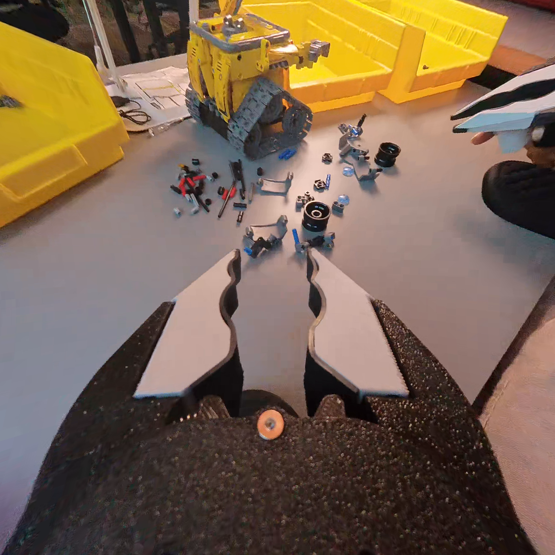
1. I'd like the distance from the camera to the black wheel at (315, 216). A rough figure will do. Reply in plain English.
The camera sees the black wheel at (315, 216) at a depth of 26 cm.
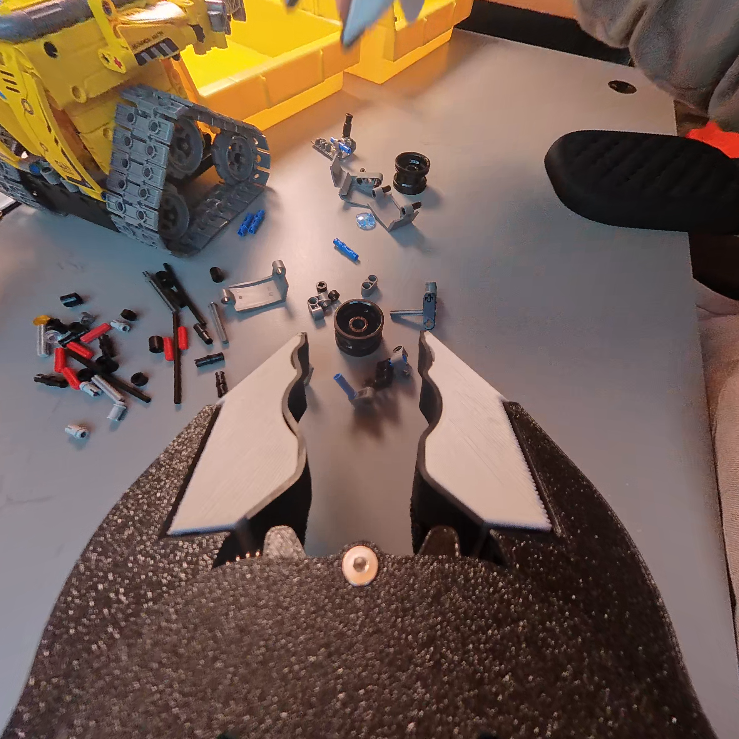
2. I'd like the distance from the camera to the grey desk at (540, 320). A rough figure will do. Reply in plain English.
The camera sees the grey desk at (540, 320) at a depth of 22 cm.
